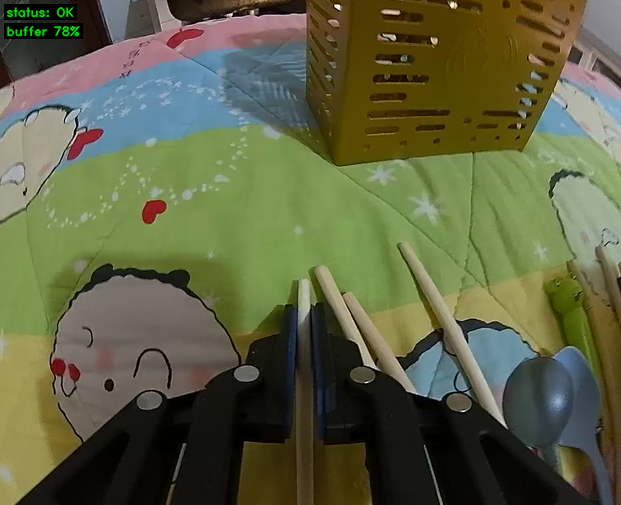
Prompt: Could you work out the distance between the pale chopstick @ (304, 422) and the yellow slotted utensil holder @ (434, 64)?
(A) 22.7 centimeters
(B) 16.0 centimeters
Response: B

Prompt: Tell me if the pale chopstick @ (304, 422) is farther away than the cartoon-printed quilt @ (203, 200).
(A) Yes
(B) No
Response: B

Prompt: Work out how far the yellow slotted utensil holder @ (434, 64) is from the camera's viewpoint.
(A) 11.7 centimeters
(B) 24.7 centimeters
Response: A

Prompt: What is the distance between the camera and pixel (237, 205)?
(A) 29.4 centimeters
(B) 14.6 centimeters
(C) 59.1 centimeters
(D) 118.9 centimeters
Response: B

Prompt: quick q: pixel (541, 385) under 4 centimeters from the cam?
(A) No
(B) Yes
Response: A

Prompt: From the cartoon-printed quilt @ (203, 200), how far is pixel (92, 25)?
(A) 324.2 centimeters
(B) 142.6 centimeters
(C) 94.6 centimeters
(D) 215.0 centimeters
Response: B

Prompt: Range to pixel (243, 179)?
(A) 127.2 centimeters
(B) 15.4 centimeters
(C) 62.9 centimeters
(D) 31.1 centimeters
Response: B

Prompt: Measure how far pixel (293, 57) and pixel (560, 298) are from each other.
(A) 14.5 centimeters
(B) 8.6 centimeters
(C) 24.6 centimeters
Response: C

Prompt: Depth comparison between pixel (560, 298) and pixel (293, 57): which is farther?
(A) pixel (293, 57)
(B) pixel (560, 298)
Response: A

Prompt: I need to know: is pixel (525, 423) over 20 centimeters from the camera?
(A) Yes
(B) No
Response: B

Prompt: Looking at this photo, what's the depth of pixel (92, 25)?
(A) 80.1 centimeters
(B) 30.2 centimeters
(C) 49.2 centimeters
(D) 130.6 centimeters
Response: A

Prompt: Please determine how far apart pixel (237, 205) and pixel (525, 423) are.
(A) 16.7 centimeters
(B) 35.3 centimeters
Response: A

